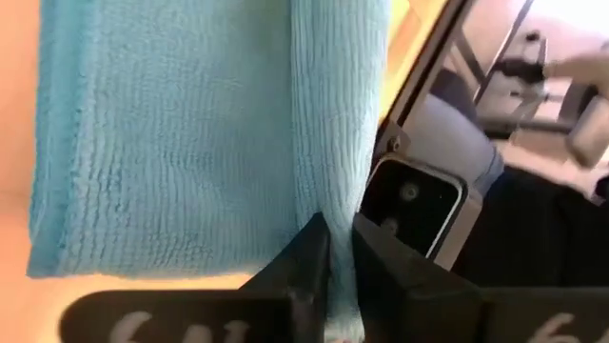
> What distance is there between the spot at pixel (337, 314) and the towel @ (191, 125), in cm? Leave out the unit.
7.8
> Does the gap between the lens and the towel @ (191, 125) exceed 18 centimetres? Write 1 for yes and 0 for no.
0
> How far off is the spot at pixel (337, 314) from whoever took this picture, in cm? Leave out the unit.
9.5
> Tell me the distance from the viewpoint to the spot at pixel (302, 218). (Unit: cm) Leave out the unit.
10.7
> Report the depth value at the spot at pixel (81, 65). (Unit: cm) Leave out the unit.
8.5
